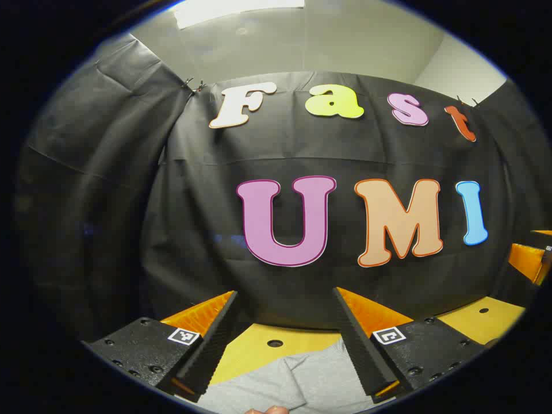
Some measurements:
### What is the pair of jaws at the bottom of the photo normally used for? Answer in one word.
Gripping

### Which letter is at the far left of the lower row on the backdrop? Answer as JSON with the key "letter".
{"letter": "U"}

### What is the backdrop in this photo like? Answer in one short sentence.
It is a black sheet of material hung up behind the scene.

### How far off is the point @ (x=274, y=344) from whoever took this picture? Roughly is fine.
0.45 m.

